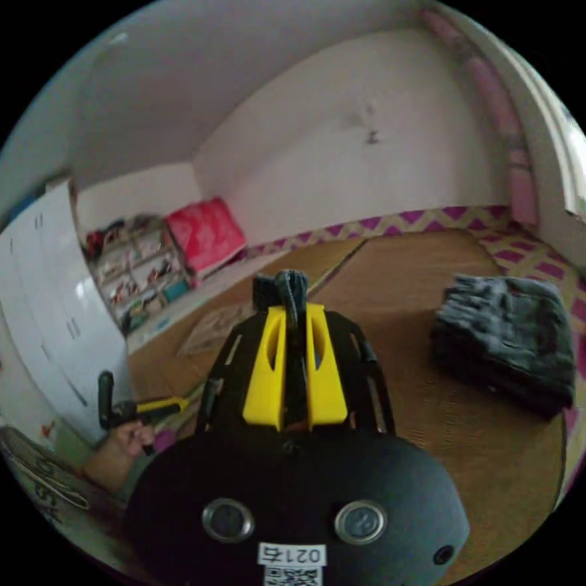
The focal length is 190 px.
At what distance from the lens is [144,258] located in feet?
8.02

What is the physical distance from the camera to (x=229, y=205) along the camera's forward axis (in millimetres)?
2974

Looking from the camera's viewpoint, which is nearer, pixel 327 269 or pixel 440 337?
pixel 440 337

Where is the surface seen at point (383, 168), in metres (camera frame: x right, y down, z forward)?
(0.889, -1.273, 1.525)

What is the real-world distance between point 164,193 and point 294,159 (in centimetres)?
249.0

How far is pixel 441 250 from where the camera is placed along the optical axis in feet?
3.35

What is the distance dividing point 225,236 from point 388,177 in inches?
99.73

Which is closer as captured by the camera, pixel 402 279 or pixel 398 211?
pixel 402 279

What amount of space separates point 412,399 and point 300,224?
2.40 metres

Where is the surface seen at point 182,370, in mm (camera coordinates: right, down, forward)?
(-528, 358, 754)

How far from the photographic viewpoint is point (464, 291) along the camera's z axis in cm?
38.9

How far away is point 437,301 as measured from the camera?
616 millimetres

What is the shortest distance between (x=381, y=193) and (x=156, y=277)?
10.954ft

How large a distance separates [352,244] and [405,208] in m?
0.69

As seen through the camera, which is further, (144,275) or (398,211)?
(144,275)

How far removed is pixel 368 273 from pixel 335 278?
0.690 ft

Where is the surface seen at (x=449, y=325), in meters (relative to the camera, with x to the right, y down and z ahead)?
(0.356, 0.068, 0.331)

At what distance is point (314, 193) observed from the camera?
82.71 inches

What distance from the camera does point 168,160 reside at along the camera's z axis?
263.3 centimetres

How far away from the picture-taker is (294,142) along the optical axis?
6.127ft

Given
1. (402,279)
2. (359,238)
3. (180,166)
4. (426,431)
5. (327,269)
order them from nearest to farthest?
(426,431) < (402,279) < (327,269) < (359,238) < (180,166)

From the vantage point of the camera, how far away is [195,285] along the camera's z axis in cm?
282.0

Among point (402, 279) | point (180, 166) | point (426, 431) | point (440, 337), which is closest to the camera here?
point (426, 431)
